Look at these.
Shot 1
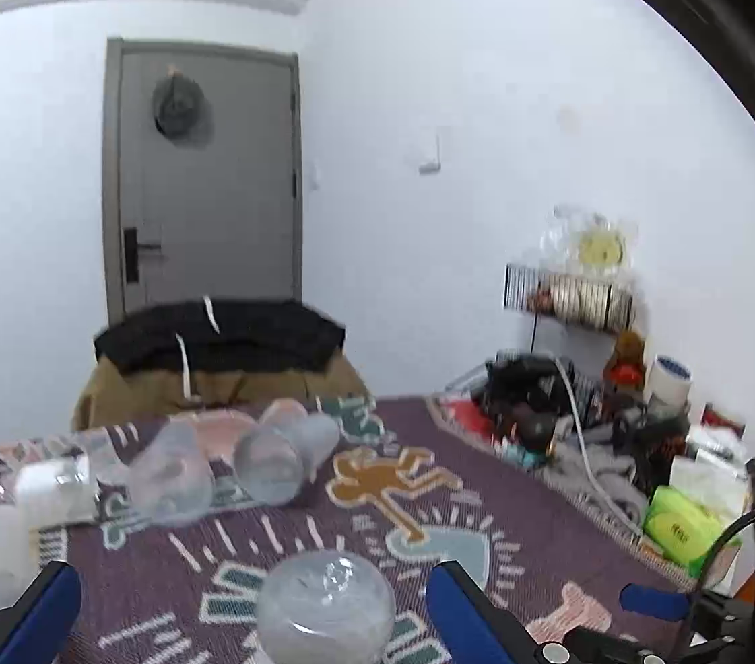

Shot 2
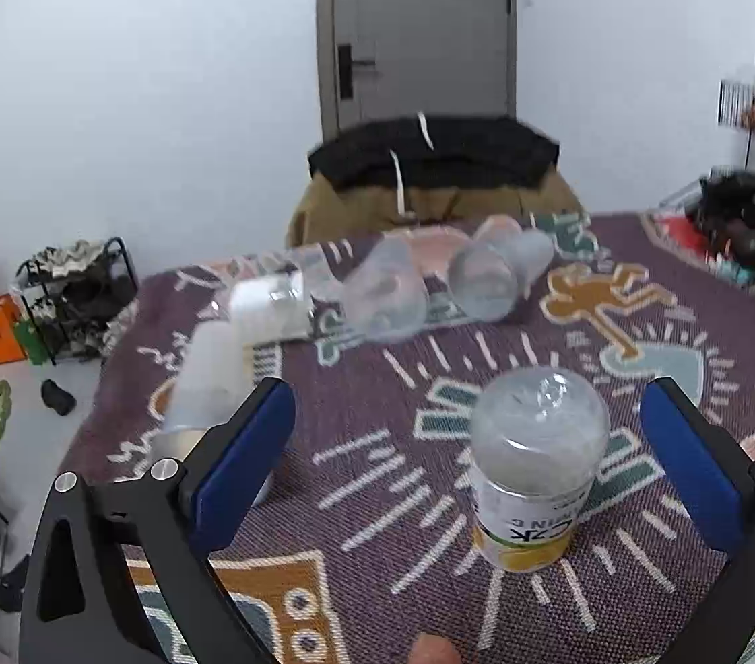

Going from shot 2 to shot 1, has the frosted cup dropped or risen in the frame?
dropped
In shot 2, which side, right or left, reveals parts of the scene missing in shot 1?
left
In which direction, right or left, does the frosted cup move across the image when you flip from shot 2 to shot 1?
left
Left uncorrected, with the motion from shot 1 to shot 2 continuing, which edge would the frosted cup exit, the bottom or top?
top
